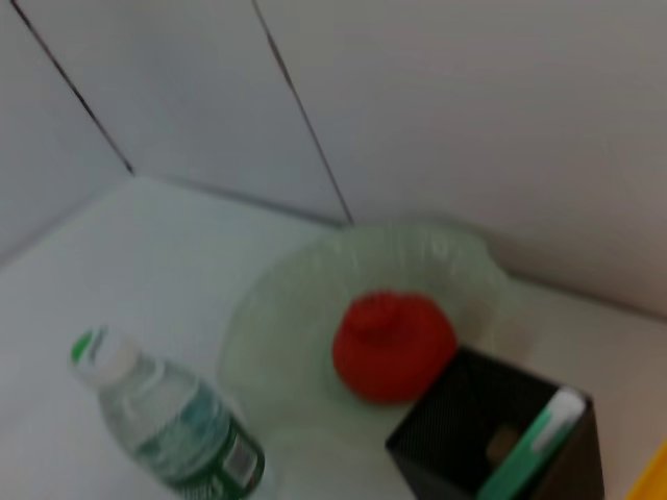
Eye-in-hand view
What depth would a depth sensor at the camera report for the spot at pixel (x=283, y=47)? About 0.473m.
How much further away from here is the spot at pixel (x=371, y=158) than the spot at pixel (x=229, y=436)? About 0.137m.
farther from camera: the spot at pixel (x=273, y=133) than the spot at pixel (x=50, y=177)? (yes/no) No.
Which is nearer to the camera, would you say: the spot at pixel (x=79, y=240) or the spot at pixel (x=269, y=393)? The spot at pixel (x=269, y=393).
